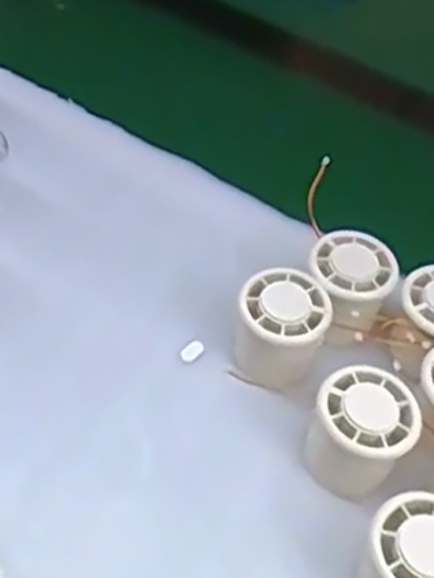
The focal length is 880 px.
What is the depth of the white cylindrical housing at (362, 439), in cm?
50.2
